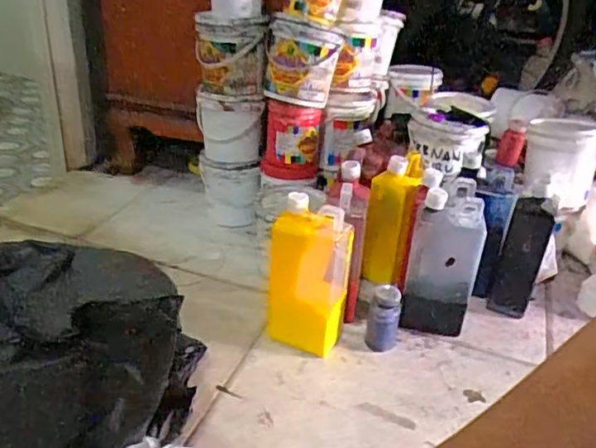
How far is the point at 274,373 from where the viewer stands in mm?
789

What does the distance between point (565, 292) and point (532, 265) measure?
197mm

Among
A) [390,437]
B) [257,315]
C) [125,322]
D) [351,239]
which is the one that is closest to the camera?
[125,322]

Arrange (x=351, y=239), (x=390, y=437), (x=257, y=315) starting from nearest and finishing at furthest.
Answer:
1. (x=390, y=437)
2. (x=351, y=239)
3. (x=257, y=315)

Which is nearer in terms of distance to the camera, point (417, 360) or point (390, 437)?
point (390, 437)

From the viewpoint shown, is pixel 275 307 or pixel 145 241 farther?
pixel 145 241

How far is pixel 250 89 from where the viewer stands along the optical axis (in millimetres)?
1033

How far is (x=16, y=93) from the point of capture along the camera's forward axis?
2089mm

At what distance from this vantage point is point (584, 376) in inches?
13.15

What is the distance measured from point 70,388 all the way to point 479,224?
1.803 feet

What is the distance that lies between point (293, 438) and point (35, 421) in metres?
0.285

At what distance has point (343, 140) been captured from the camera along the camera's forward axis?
3.567 feet

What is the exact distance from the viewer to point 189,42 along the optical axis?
986 millimetres

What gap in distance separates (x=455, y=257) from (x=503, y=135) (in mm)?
483

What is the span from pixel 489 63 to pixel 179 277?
50.21 inches

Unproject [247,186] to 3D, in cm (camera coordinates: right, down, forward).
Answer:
(-9.6, -7.1, 110.9)

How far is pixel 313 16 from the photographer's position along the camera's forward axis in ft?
3.138

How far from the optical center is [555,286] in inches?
41.14

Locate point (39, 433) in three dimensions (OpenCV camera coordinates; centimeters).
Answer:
(-24.2, 19.6, 54.8)

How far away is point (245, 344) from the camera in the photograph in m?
0.845

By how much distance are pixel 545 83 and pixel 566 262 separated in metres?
0.485

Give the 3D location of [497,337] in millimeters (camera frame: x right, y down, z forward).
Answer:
(310, 176, 892)

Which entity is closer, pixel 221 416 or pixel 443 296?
pixel 221 416
